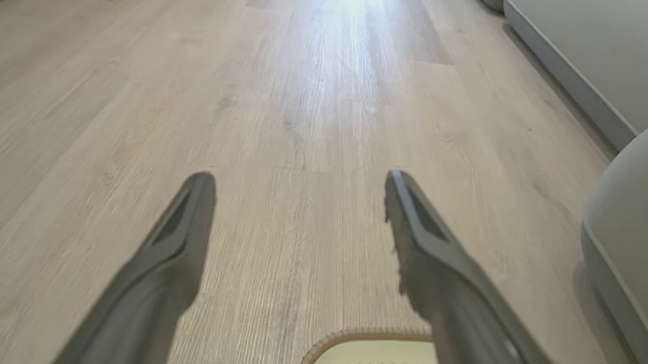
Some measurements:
Find the distance between the point at (121, 29) and the camera.
=> Roughly 49.7 inches.
Find the distance between the point at (61, 205) and the camera.
=> Roughly 28.8 inches.
Find the distance between the point at (314, 93) and the camera.
=> Roughly 43.6 inches.
Find the distance between the point at (644, 351) and the camera.
=> Roughly 22.1 inches.
Find the distance between the point at (351, 59) and the camera.
=> Roughly 50.4 inches.
Find the distance between the point at (433, 135) and the camera.
=> Roughly 40.3 inches.
Check whether the distance from the camera to the point at (311, 12) exceeds 100 inches. Yes or no?
=> no
How far is the point at (314, 93) away from the point at (351, 59)?
=> Around 9.7 inches.
